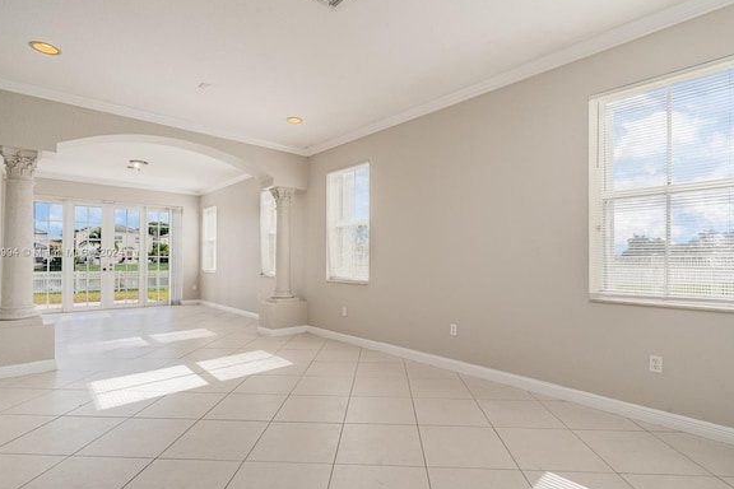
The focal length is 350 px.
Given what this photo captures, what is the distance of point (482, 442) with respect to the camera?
2.14 m

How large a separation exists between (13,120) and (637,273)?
553 cm

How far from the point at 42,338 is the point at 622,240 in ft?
17.4

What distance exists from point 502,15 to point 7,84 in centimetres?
436

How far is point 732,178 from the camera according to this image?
7.19 ft

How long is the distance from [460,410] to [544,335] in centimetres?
97

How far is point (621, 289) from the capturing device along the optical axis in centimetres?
261

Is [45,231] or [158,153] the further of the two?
[45,231]

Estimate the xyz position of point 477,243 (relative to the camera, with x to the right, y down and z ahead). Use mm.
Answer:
(1058, -2, 3398)

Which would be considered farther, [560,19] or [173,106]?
[173,106]

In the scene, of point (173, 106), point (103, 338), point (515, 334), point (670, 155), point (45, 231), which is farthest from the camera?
point (45, 231)

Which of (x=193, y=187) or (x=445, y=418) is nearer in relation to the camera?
(x=445, y=418)

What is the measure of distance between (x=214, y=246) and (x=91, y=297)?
8.82ft

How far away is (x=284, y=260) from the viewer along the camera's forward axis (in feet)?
17.9

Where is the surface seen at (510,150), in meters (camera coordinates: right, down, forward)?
(1.28, -0.83, 3.18)

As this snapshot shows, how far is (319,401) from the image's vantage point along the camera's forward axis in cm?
279

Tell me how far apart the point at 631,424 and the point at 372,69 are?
11.1ft

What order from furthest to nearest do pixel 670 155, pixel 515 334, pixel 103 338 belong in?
1. pixel 103 338
2. pixel 515 334
3. pixel 670 155

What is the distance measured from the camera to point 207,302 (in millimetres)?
8441

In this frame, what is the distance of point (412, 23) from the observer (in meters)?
2.53

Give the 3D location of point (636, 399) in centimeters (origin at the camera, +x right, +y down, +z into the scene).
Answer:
(190, 109, 246)

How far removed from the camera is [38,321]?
3.55m

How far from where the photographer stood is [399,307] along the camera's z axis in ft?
13.6
